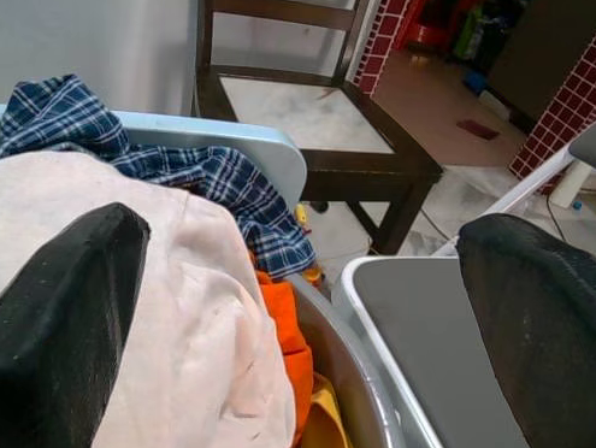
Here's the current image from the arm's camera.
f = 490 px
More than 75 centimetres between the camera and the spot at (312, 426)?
no
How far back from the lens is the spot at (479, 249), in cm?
9.8 centimetres
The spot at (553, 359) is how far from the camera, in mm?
76 millimetres
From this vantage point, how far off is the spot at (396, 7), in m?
1.126 metres
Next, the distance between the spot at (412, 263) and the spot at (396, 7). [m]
0.712 metres
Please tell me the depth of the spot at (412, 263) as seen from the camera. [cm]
68.6 centimetres
